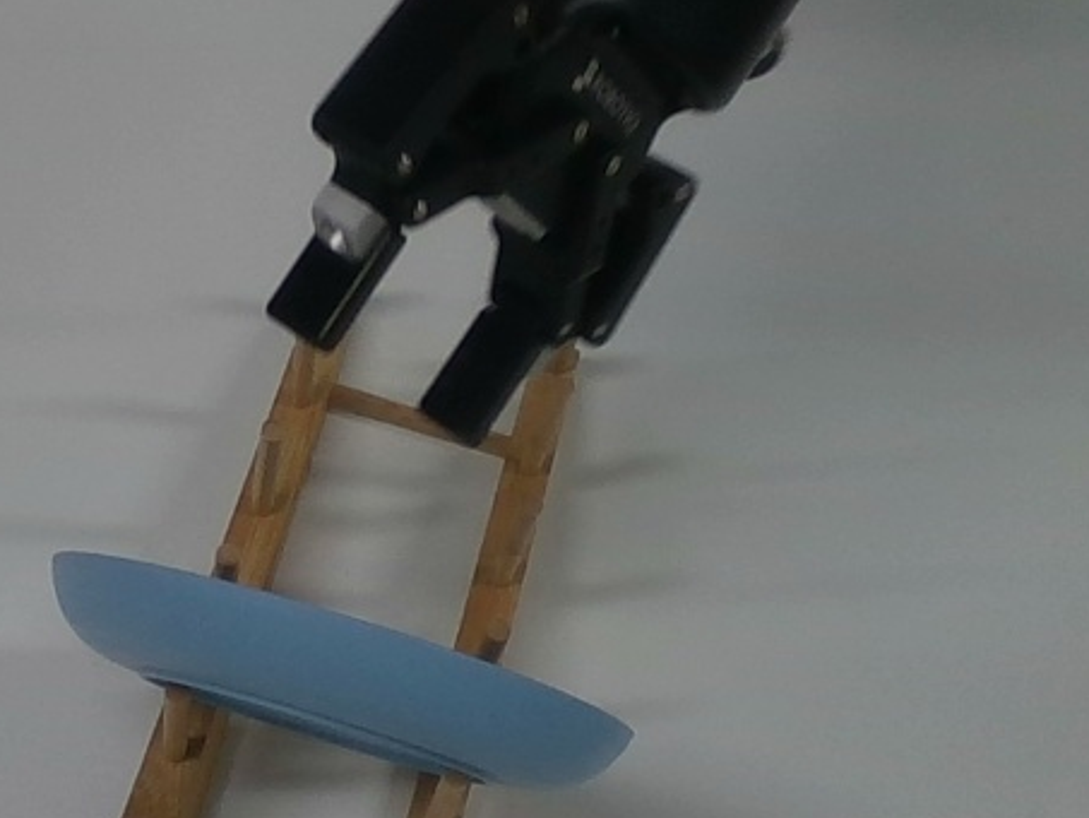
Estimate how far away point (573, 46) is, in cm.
55.6
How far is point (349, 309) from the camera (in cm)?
54.0
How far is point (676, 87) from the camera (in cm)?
57.6
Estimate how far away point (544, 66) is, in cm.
55.0
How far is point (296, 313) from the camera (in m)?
0.547
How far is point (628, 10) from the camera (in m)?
0.549
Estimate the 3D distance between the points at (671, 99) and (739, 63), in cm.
2.8
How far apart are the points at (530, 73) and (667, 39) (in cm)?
3.7
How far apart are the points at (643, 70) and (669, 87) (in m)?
0.009
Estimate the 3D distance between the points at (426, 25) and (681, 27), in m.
0.071
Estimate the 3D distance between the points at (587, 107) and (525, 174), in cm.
2.6
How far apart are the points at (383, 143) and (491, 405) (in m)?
0.122
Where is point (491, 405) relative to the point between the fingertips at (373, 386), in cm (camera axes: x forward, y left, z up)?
3.0, -3.5, -0.5
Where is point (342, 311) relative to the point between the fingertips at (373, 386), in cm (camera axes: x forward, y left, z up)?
-4.6, 1.0, 1.9
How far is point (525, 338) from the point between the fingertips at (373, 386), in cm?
5.8
